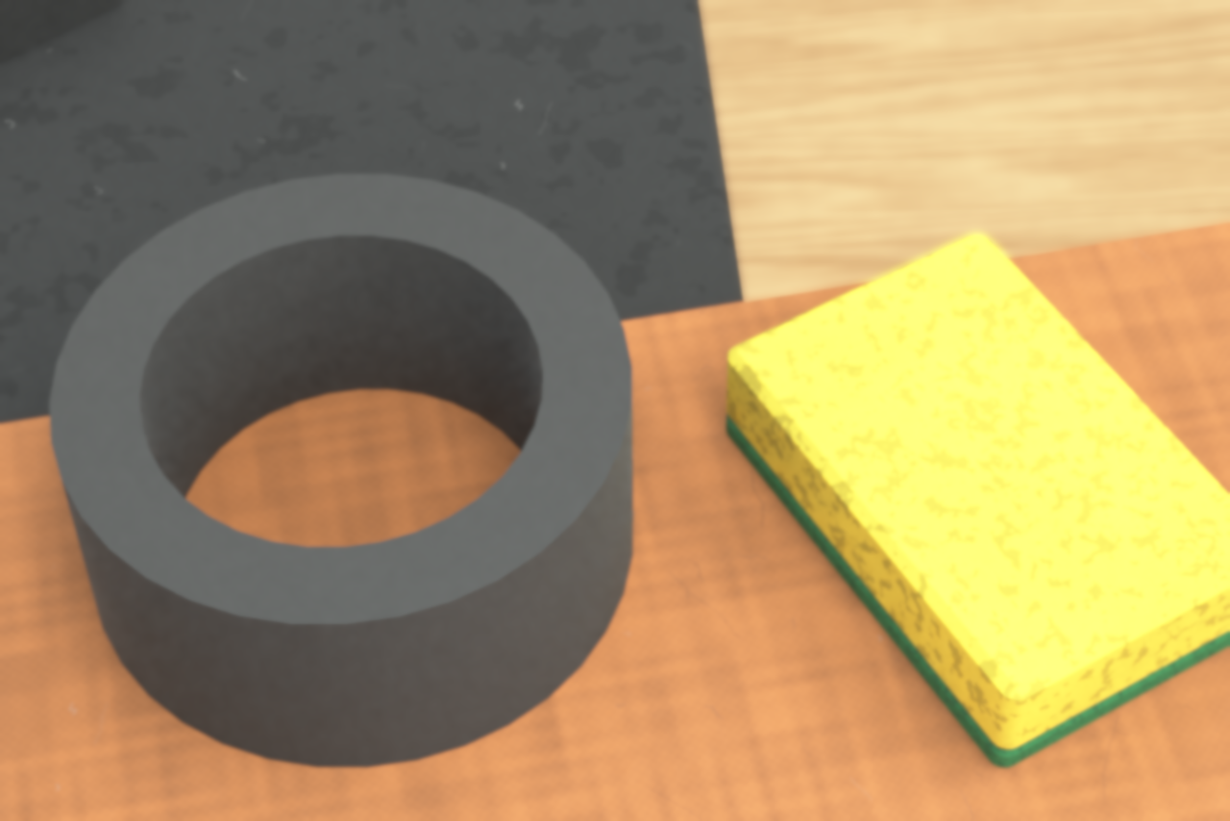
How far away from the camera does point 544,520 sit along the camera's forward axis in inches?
19.56

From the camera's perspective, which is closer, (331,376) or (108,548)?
(108,548)

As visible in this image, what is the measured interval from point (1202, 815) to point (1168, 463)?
0.07 meters

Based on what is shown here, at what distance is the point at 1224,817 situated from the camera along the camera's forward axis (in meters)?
0.51

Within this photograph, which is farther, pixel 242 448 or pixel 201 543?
pixel 242 448

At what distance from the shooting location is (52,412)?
0.51m

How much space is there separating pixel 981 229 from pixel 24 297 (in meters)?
1.34

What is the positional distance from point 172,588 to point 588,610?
8.2 centimetres

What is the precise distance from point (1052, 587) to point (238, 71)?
24.2 centimetres

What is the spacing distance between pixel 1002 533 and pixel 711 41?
1505mm

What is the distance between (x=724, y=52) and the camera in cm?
198.9

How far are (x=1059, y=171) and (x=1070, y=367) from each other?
1.39 meters

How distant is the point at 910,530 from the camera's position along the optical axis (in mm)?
521

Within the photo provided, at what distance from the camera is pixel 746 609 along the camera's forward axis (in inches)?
21.36

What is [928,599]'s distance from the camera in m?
0.51

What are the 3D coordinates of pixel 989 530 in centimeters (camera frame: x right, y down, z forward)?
(7.1, 2.3, 52.1)

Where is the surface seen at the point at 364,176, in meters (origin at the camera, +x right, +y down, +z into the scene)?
(-0.050, -0.047, 0.551)

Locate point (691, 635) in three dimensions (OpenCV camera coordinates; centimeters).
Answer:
(1.5, 4.4, 53.9)

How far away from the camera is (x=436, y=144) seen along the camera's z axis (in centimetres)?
62.7

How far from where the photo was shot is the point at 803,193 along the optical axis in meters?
1.90
